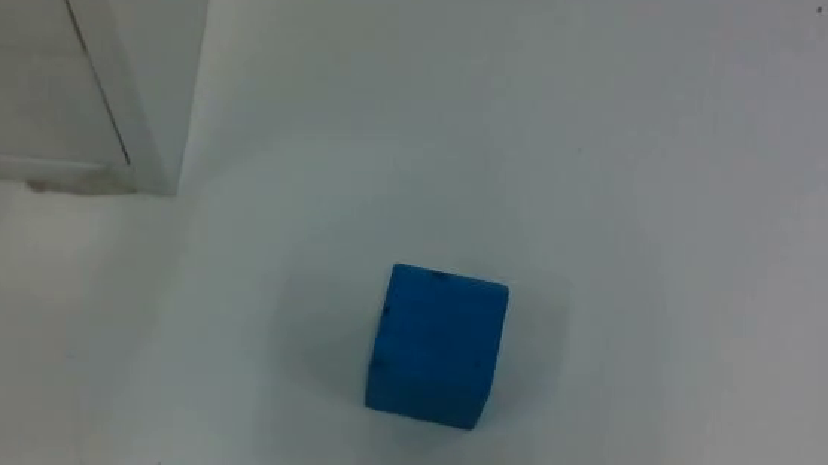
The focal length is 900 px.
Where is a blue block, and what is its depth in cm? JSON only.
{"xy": [440, 346], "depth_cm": 36.6}
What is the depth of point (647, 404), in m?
0.41
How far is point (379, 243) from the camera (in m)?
0.44
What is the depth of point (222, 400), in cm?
41.0
